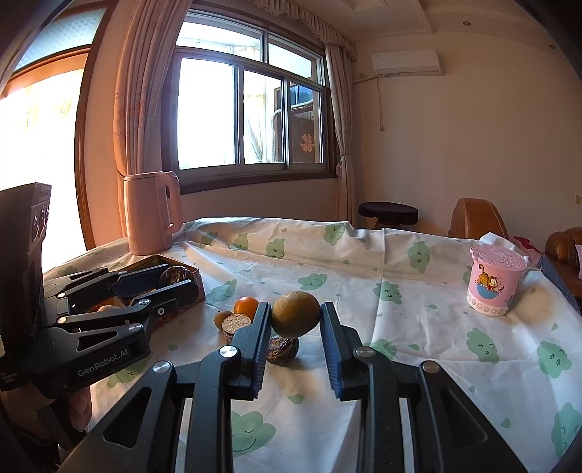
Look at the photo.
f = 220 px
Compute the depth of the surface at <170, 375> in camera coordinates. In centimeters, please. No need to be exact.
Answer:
6
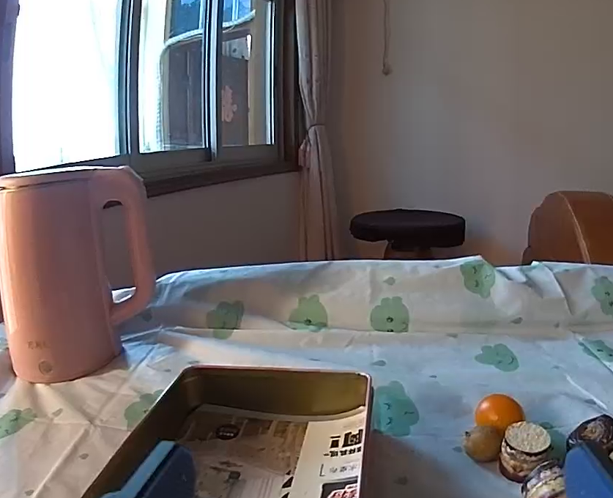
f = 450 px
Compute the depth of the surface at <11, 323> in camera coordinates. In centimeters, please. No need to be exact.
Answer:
40
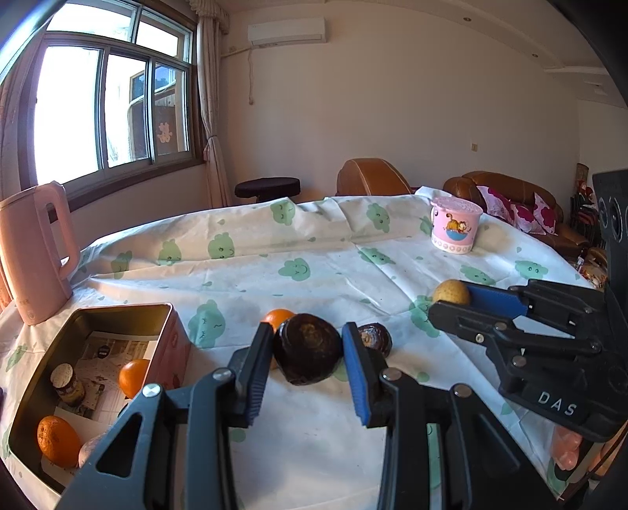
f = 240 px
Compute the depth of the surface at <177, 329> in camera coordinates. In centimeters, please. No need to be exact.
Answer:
18
